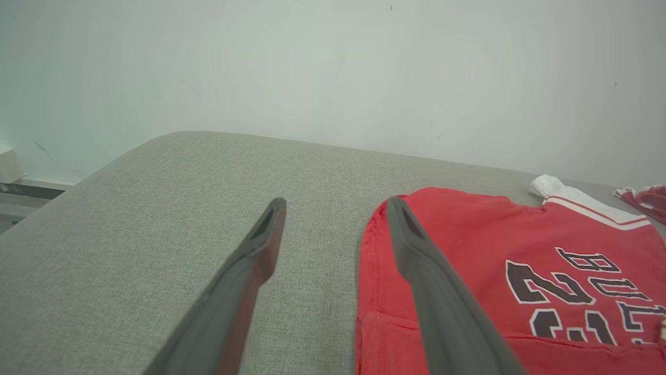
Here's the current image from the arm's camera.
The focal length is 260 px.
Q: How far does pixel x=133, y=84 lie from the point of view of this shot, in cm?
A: 57.3 cm
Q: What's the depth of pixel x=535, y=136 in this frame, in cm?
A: 63.6 cm
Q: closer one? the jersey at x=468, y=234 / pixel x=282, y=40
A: the jersey at x=468, y=234
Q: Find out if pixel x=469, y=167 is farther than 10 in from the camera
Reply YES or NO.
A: YES
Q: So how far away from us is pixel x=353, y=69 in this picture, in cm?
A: 56.3 cm
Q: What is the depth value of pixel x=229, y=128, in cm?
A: 62.8 cm
